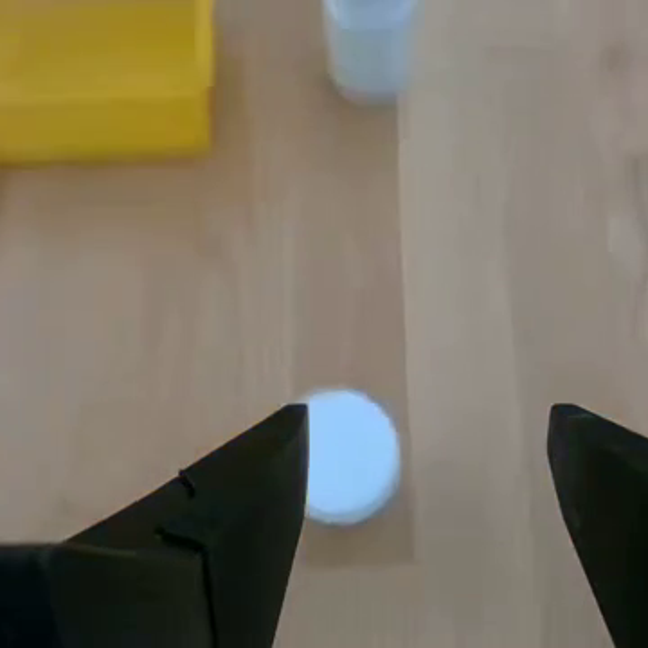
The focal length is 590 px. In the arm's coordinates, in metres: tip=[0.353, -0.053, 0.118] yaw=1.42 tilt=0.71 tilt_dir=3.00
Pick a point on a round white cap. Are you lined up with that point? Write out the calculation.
Round white cap: pixel (353, 440)
Where the gripper would land if it went straight down: (399, 486)
Offset right in the picture ~ -0.016 m
Offset up in the picture ~ 0.007 m
Picture right, in the arm's axes = (cos(yaw), sin(yaw)) = (cos(1.42), sin(1.42)) = (0.150, 0.989)
Picture up, in the arm's axes = (-sin(yaw), cos(yaw)) = (-0.989, 0.150)
Move = offset right * picture right + offset up * picture up = -0.016 * (0.150, 0.989) + 0.007 * (-0.989, 0.150) = (-0.009, -0.015) m
Target = tip + move = (0.353, -0.053) + (-0.009, -0.015) = (0.344, -0.068) m
Length of the move = sqrt((-0.009)**2 + (-0.015)**2) = 0.017 m
Lined up (within 0.02 m)? 0.017 < 0.02, so yes
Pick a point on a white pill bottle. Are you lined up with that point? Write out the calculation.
White pill bottle: pixel (373, 60)
Where the gripper would land if it went straight down: (399, 486)
Offset right in the picture ~ -0.010 m
Offset up in the picture ~ 0.186 m
Picture right, in the arm's axes = (cos(yaw), sin(yaw)) = (cos(1.42), sin(1.42)) = (0.150, 0.989)
Picture up, in the arm's axes = (-sin(yaw), cos(yaw)) = (-0.989, 0.150)
Move = offset right * picture right + offset up * picture up = -0.010 * (0.150, 0.989) + 0.186 * (-0.989, 0.150) = (-0.185, 0.018) m
Target = tip + move = (0.353, -0.053) + (-0.185, 0.018) = (0.168, -0.035) m
Length of the move = sqrt((-0.185)**2 + 0.018**2) = 0.186 m
Lined up (within 0.02 m)? 0.186 >= 0.02, so no
